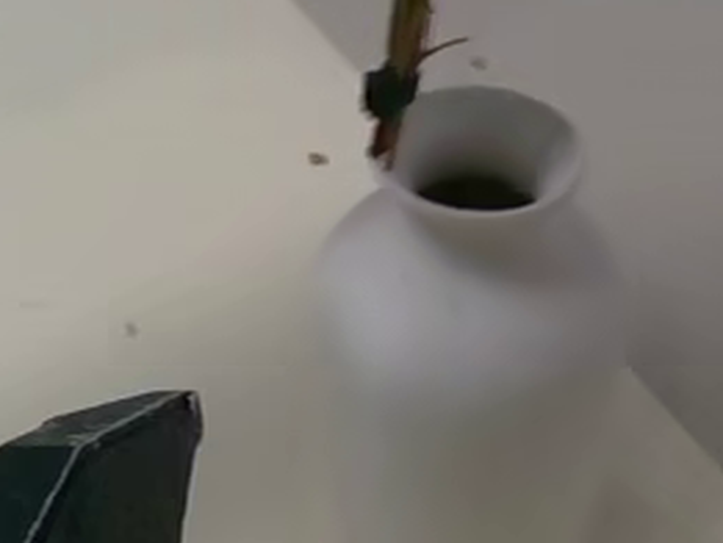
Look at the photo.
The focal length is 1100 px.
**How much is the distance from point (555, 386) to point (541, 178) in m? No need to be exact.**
~0.05m.

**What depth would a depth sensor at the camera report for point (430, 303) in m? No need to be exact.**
~0.24m.

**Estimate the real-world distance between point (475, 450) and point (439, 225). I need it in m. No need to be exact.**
~0.05m.

